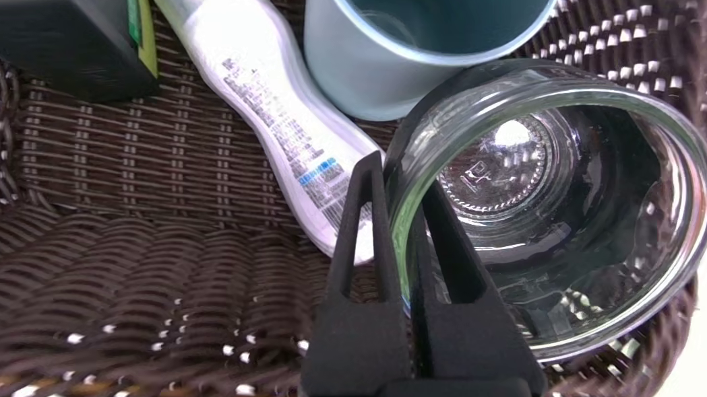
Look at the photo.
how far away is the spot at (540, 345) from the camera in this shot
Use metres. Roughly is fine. about 0.14 metres
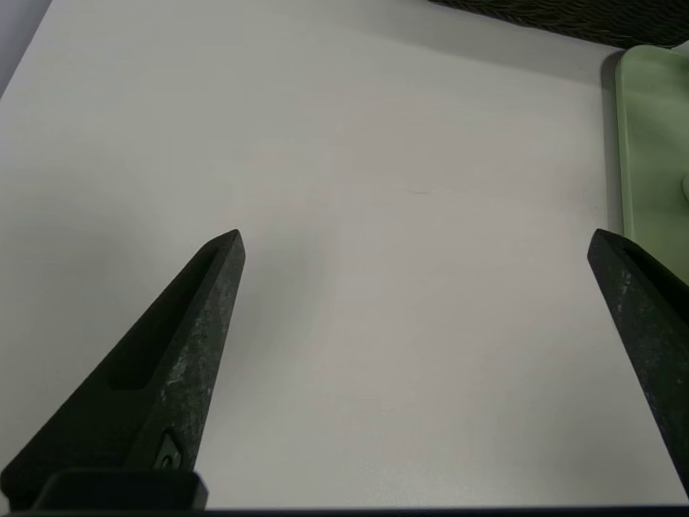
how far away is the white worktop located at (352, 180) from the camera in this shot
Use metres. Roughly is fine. about 0.32 metres
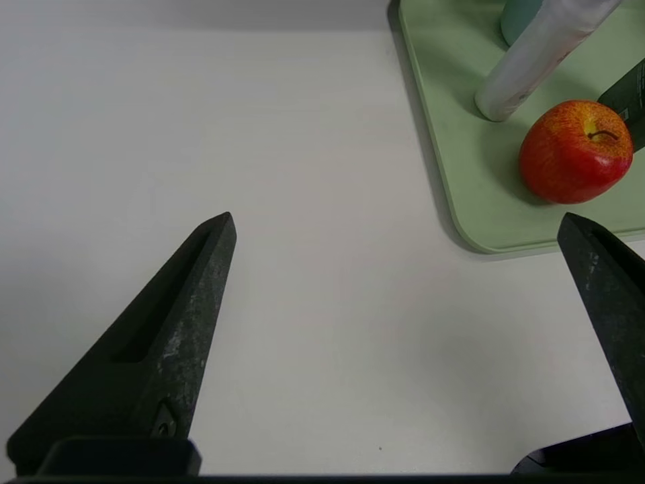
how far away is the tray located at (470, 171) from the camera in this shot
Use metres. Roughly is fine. about 0.36 metres
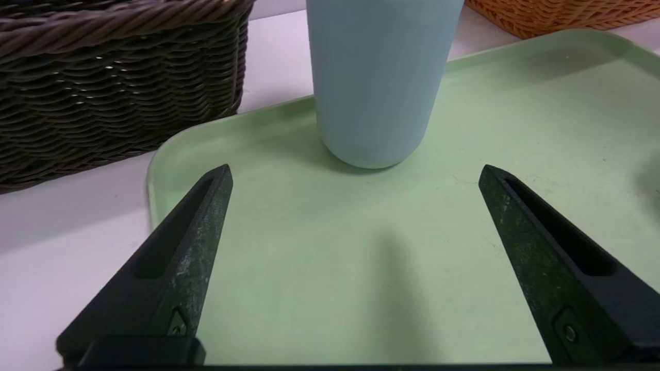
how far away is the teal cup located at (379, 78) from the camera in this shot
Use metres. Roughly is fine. about 0.15 metres
